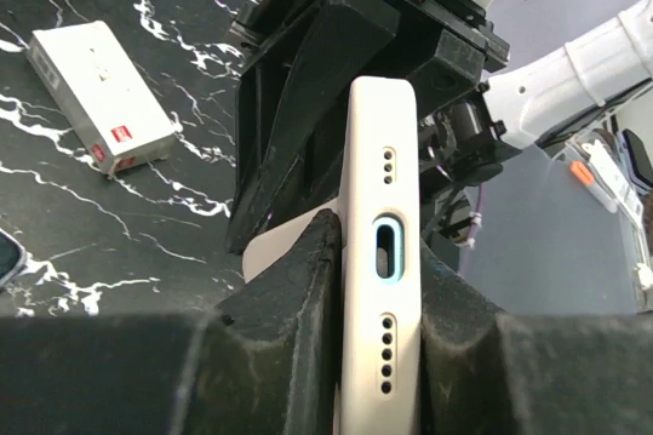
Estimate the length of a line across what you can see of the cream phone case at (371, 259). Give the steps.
Real size ≈ 1.2 cm
Opposite edges: (344, 260), (418, 259)
Size in the image = sqrt((418 - 344)^2 + (260 - 259)^2) = 74 px
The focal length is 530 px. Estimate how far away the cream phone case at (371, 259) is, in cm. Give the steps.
Depth = focal length * real size / size in the image = 530 * 1.2 / 74 = 8.6 cm
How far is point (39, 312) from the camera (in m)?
0.335
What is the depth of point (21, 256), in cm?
33.0
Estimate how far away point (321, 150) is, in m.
0.205
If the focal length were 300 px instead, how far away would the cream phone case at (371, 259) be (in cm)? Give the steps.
Depth = focal length * real size / size in the image = 300 * 1.2 / 74 = 4.9 cm
